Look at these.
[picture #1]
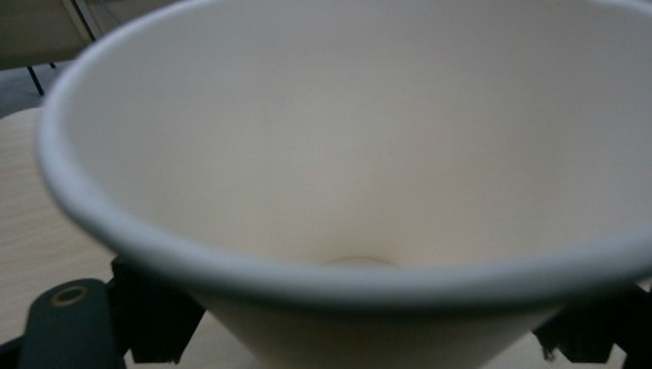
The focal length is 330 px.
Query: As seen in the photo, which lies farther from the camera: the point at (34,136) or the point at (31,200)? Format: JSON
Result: {"result": "point at (34,136)"}
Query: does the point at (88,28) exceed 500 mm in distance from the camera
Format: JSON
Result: {"result": true}
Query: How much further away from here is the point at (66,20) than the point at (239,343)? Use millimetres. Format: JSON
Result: {"result_mm": 1066}
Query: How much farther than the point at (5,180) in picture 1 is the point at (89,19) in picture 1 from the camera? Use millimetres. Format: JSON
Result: {"result_mm": 986}
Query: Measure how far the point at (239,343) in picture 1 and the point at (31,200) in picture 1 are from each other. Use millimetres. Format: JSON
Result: {"result_mm": 165}
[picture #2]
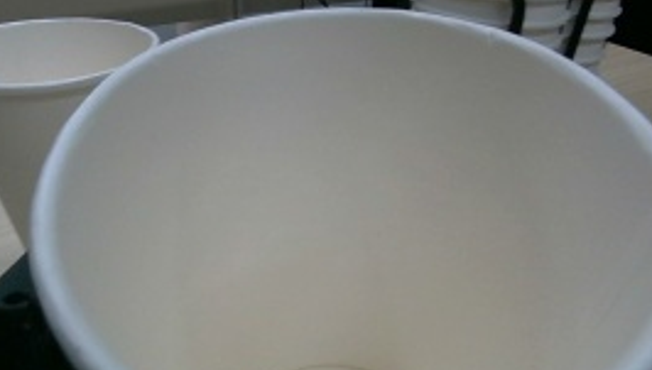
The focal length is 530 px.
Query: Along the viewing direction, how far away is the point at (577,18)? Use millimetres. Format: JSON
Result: {"result_mm": 336}
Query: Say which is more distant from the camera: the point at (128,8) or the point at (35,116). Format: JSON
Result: {"result": "point at (128,8)"}
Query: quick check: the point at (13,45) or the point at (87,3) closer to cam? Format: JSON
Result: {"result": "point at (13,45)"}
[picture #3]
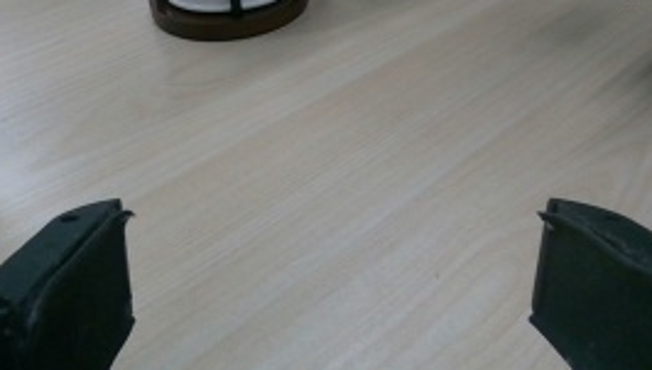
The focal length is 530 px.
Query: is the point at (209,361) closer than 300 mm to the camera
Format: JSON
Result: {"result": true}
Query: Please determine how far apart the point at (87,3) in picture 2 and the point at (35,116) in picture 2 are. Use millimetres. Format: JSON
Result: {"result_mm": 1562}
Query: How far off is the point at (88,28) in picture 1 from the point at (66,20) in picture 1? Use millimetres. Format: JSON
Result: {"result_mm": 68}
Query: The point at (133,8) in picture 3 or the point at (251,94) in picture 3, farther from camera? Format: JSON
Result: {"result": "point at (133,8) in picture 3"}
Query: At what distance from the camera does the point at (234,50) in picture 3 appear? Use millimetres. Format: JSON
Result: {"result_mm": 316}
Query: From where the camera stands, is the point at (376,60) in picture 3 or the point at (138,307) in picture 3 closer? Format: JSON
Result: {"result": "point at (138,307) in picture 3"}
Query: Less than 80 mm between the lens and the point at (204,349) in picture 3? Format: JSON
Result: {"result": false}
